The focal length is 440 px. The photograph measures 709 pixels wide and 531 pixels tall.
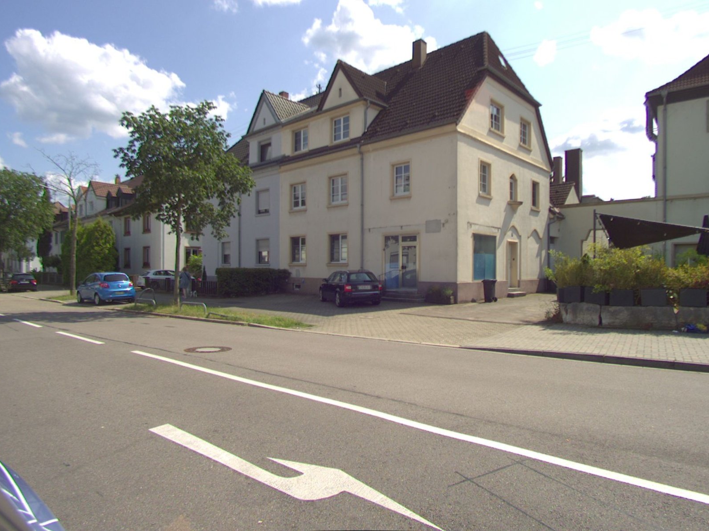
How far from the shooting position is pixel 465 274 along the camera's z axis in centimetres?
1837

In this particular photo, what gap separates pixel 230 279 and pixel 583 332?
17397mm

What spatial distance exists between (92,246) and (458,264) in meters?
30.8

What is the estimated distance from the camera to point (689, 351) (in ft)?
25.7

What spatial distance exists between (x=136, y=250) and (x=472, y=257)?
3362 cm

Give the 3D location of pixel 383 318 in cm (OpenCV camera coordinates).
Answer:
(95, 166, 1429)

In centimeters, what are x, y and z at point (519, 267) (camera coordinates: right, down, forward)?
(842, 10, 2239)

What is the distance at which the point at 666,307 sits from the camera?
33.9 ft

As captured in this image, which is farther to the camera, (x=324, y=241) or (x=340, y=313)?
(x=324, y=241)

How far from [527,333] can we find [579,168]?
2961 centimetres

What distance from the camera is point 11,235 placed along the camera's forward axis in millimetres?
38578

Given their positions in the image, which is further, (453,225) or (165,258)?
(165,258)

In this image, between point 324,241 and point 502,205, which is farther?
point 324,241

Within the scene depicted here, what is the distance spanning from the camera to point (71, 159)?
24.1m

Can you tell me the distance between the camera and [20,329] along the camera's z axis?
1175 cm

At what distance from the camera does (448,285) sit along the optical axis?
59.3 ft

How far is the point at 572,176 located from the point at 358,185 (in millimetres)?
22420

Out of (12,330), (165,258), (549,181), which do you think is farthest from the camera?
(165,258)

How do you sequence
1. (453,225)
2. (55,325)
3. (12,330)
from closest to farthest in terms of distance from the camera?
(12,330) < (55,325) < (453,225)

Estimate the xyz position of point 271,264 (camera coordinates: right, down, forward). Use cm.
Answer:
(-494, -6, 2660)

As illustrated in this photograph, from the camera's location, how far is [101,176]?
24001mm

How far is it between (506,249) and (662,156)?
10471mm

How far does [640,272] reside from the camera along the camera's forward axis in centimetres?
1090
